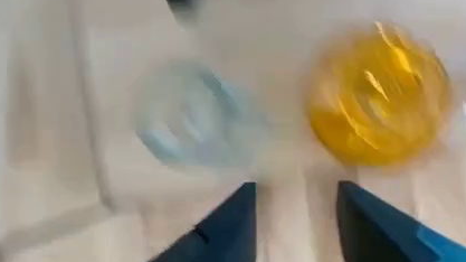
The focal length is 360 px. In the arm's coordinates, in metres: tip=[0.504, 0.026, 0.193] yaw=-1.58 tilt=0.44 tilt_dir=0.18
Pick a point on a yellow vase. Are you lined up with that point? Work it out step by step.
Yellow vase: pixel (380, 85)
Going straight down, the gripper lands at: (297, 175)
Gap right in the picture ≈ 0.038 m
Gap up in the picture ≈ 0.045 m
Picture right, in the arm's axes = (cos(yaw), sin(yaw)) = (cos(-1.58), sin(-1.58)) = (-0.009, -1.000)
Picture up, in the arm's axes = (-sin(yaw), cos(yaw)) = (1.000, -0.009)
Move = gap right * picture right + gap up * picture up = 0.038 * (-0.009, -1.000) + 0.045 * (1.000, -0.009) = (0.045, -0.038) m
Goal = tip + move = (0.504, 0.026) + (0.045, -0.038) = (0.549, -0.012) m
Distance to move = sqrt(0.045^2 + (-0.038)^2) = 0.059 m
Lined up (within 0.02 m)? 0.059 >= 0.02, so no
